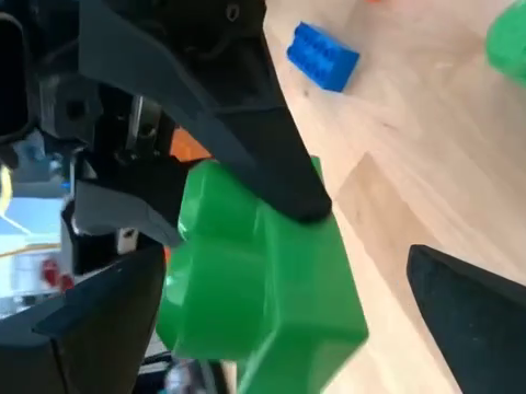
To be aimed dead at the blue block, I should move in my camera view up.
Counting only the direction the gripper points, the blue block is ahead of the jaw tips by 7 inches.
Horizontally, the blue block is offset from the gripper to the right.
